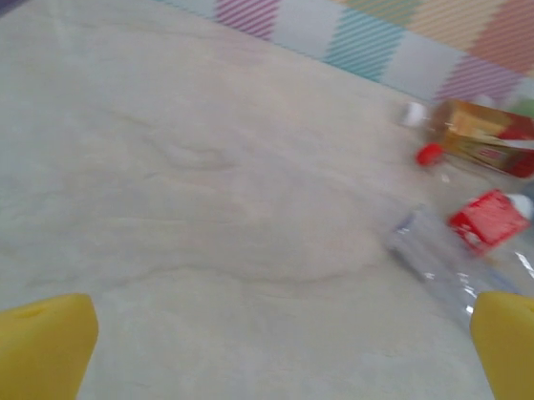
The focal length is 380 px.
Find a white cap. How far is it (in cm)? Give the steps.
Location: (414, 114)
Edges: (401, 114), (426, 114)
Apparent size = 426 − 401 = 25 px
Physical size ≈ 2.9 cm
Distance from the camera = focal length × physical size / apparent size = 380 × 2.9 / 25 = 44.1 cm
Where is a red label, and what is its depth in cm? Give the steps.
Location: (488, 221)
Edges: (462, 238), (512, 205)
Apparent size = √((512 − 462)² + (238 − 205)²) = 60 px
Physical size ≈ 5.7 cm
Distance from the camera = focal length × physical size / apparent size = 380 × 5.7 / 60 = 36.1 cm
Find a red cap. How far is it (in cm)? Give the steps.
Location: (429, 156)
Edges: (416, 154), (442, 154)
Apparent size = 442 − 416 = 26 px
Physical size ≈ 2.7 cm
Distance from the camera = focal length × physical size / apparent size = 380 × 2.7 / 26 = 39.5 cm
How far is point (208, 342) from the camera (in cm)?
28.3
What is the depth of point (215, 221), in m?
0.346
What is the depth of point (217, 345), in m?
0.283
